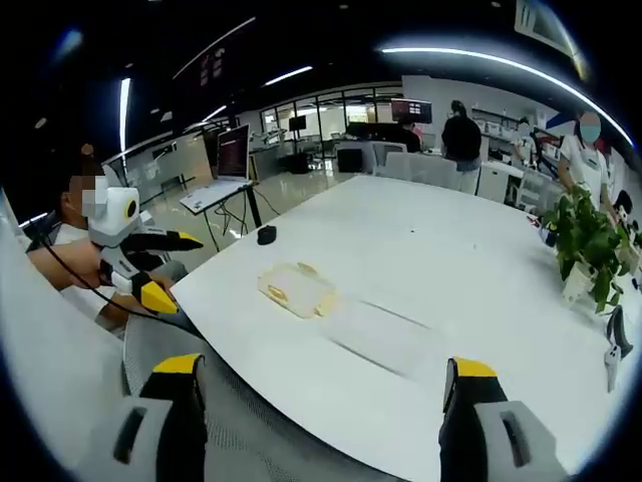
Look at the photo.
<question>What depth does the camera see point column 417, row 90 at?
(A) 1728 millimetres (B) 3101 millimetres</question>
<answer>(B) 3101 millimetres</answer>
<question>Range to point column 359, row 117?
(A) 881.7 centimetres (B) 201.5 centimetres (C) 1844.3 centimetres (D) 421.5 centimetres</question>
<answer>(D) 421.5 centimetres</answer>
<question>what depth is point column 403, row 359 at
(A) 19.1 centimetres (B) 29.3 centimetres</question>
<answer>(B) 29.3 centimetres</answer>
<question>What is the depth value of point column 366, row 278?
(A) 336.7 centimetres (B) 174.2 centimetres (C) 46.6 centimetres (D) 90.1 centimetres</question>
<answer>(C) 46.6 centimetres</answer>
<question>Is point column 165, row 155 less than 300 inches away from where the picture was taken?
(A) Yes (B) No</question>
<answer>(A) Yes</answer>
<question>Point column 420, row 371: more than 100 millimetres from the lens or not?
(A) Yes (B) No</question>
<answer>(A) Yes</answer>
